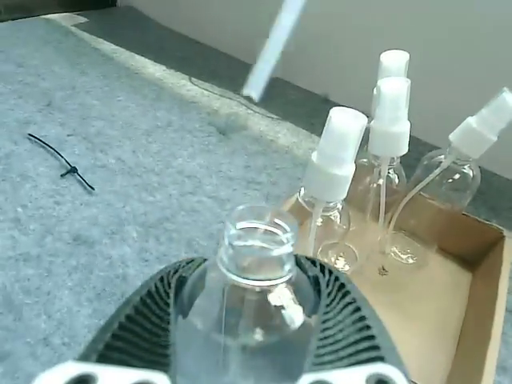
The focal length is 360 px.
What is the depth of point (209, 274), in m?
0.10
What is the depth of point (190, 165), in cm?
35.0
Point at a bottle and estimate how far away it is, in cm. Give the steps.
Pixel: (248, 306)
Opposite edges: (180, 294), (314, 294)
Size in the image = 314 − 180 = 134 px
Physical size ≈ 3.8 cm
Distance = focal length × physical size ÷ size in the image = 360 × 3.8 ÷ 134 = 10.2 cm
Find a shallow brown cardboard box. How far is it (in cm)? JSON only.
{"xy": [440, 306], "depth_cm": 26.5}
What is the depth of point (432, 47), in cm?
39.8
